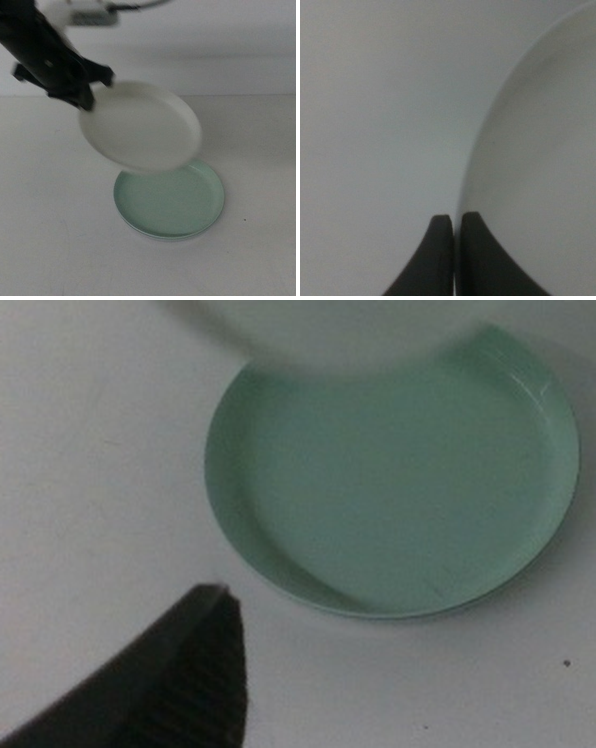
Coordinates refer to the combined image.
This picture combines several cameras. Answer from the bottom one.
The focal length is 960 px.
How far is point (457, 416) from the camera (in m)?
0.502
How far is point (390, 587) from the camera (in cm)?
44.5
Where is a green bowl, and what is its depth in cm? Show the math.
Location: (395, 488)
Edge pixels: (214, 512), (578, 452)
Size in the image = √((578 − 214)² + (512 − 452)²) = 369 px
True size ≈ 17.9 cm
Depth = focal length × true size / size in the image = 960 × 17.9 / 369 = 46.6 cm
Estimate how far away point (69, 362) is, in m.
0.549
